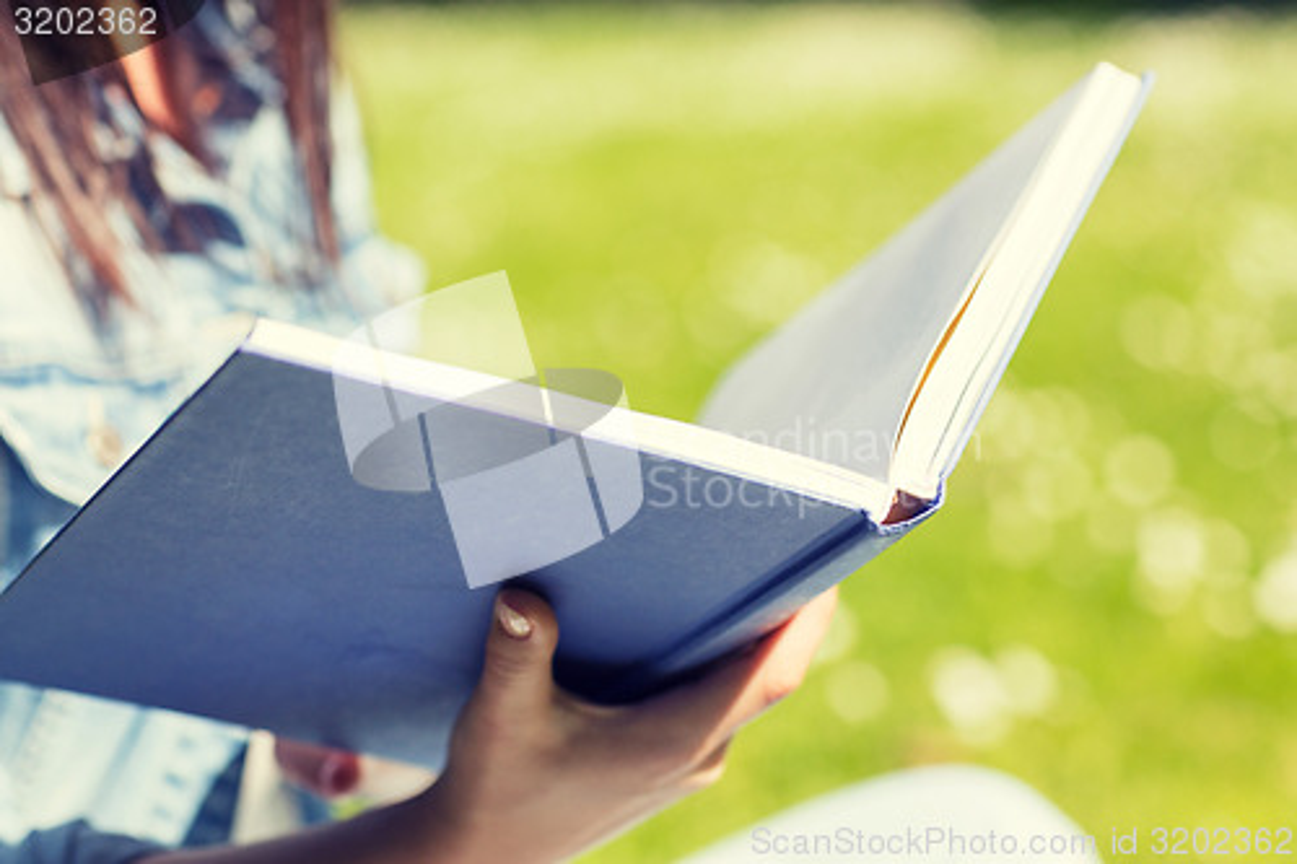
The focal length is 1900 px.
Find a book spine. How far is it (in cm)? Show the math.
Pixel: (766, 605)
Endpoints: (610, 701), (940, 496)
Span in pixels = sqrt((940 - 610)^2 + (701 - 496)^2) = 388 px
Physical span ≈ 11.0 cm
Distance from the camera = focal length * physical span / span in pixels = 1900 * 11.0 / 388 = 53.9 cm
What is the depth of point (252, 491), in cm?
48.8
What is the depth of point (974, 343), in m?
0.518
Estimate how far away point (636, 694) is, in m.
0.615
